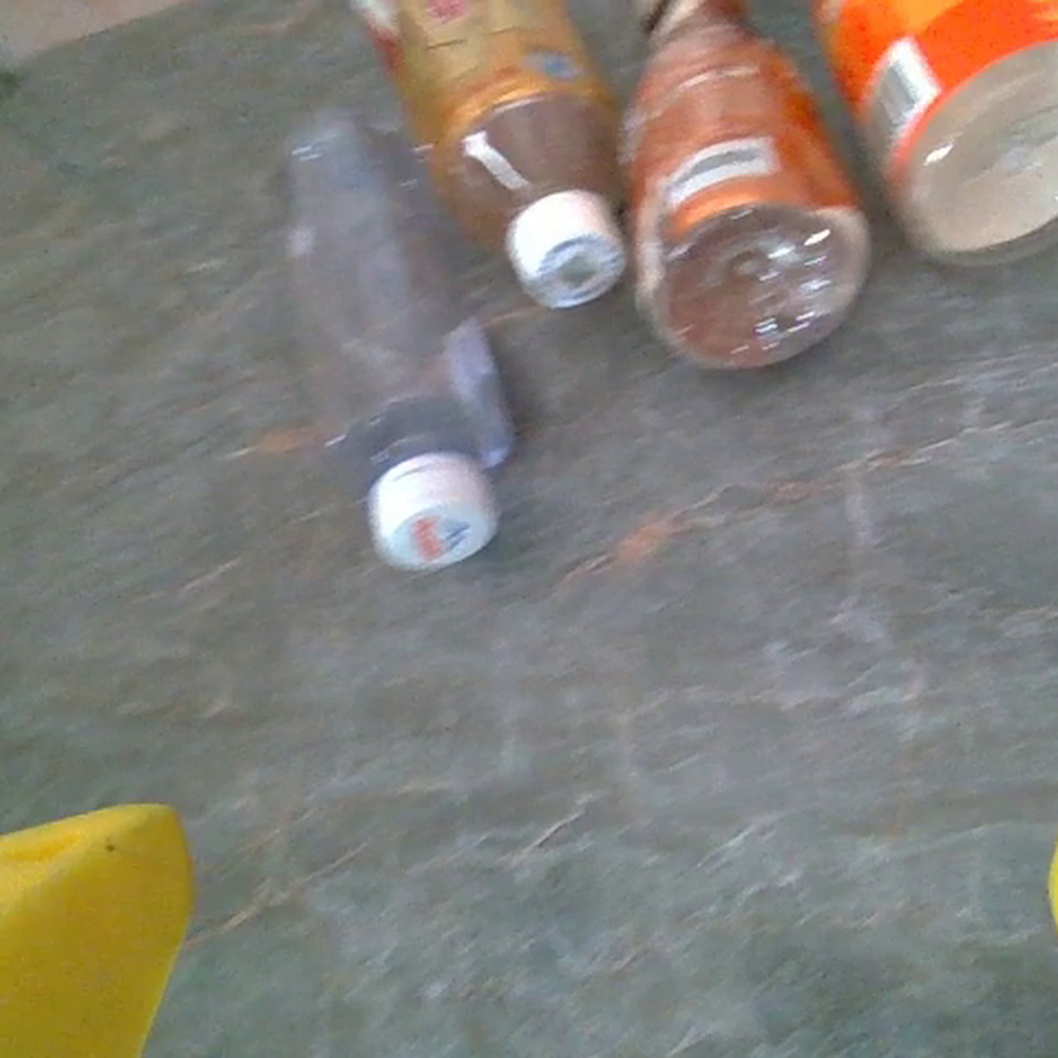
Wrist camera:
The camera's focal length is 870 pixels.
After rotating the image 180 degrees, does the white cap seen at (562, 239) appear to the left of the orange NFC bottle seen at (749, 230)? no
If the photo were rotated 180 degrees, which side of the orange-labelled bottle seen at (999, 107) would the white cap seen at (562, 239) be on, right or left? right
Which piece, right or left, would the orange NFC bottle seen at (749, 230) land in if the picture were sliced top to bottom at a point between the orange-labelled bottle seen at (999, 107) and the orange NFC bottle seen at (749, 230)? left
